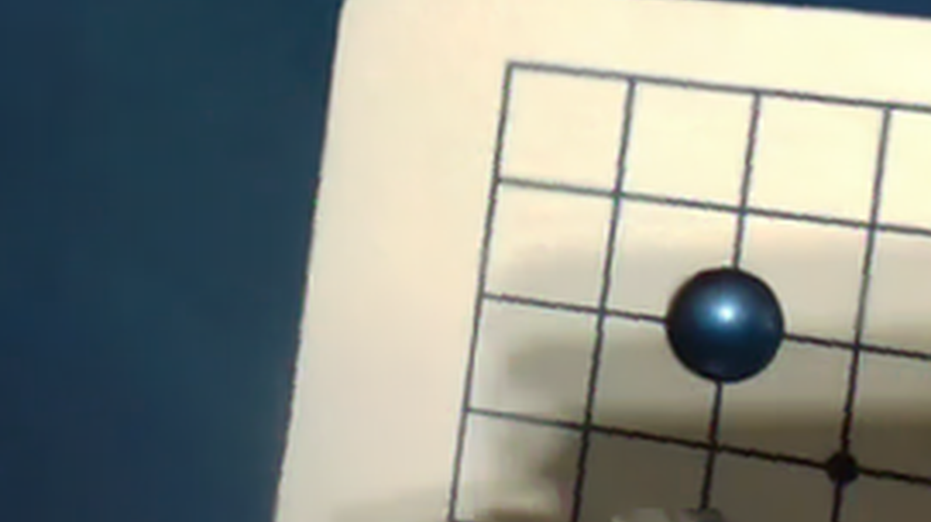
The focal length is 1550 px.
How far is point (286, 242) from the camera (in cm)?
30.6
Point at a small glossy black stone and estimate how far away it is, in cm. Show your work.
Pixel: (723, 314)
Edge pixels: (668, 326), (781, 326)
Size in pixels = 781 − 668 = 113 px
Real size ≈ 2.1 cm
Distance from the camera = focal length × real size / size in pixels = 1550 × 2.1 / 113 = 28.8 cm
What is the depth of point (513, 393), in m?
0.298
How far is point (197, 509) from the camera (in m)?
0.308
